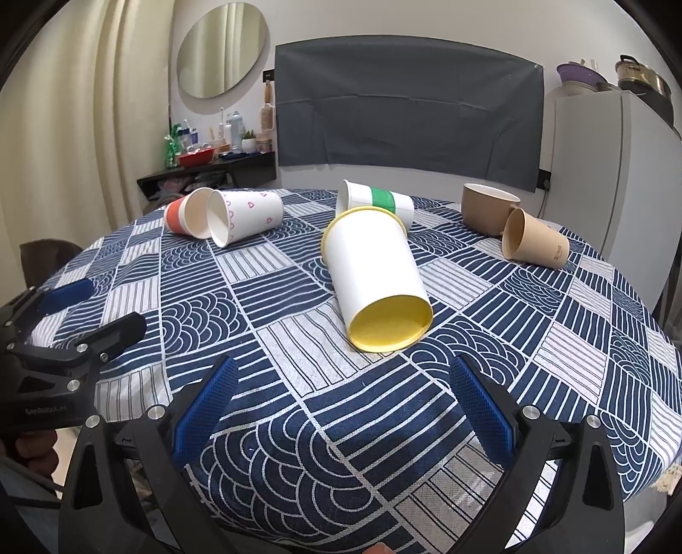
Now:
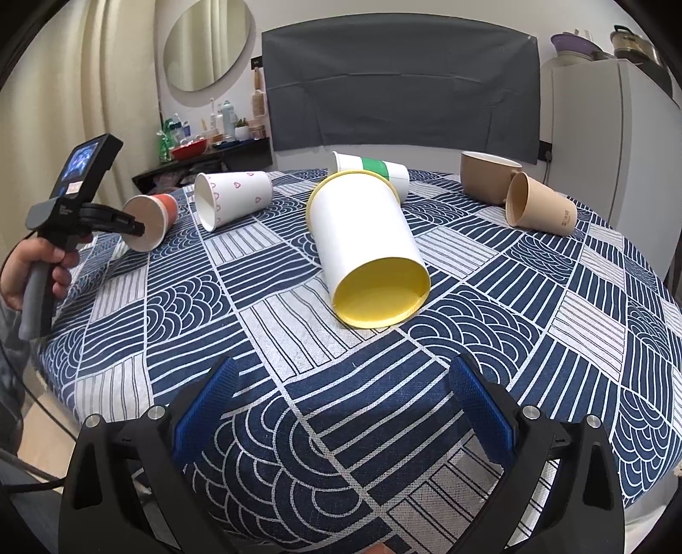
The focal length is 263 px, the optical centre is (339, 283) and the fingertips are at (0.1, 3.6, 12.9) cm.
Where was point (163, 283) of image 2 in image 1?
[177, 295]
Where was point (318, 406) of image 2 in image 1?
[334, 419]
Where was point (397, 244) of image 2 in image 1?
[406, 281]
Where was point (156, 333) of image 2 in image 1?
[173, 345]
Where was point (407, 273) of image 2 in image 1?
[413, 307]
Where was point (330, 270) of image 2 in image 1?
[345, 300]
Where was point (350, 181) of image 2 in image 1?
[365, 218]
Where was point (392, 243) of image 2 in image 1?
[401, 280]
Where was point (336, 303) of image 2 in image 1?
[351, 330]
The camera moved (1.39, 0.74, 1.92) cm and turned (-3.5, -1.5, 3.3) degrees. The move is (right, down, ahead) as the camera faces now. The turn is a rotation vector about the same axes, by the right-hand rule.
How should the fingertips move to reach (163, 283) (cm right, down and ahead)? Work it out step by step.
Match in image 1: (177, 295)
Lens distortion: too large to triangulate
Estimated depth ≈ 20.8 cm
Right of the camera ≈ -16.6 cm
Down from the camera ≈ -0.1 cm
Offset = (right, down, depth) - fingertips = (-16.6, -0.1, 20.8) - (0.1, 3.6, 12.9) = (-16.7, -3.7, 7.9) cm
Between the fingers? no
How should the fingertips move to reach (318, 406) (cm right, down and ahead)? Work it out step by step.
Match in image 1: (334, 419)
Lens distortion: too large to triangulate
Estimated depth ≈ 11.1 cm
Right of the camera ≈ -1.0 cm
Down from the camera ≈ 5.6 cm
Offset = (right, down, depth) - fingertips = (-1.0, 5.6, 11.1) - (0.1, 3.6, 12.9) = (-1.1, 2.0, -1.8) cm
Between the fingers? maybe
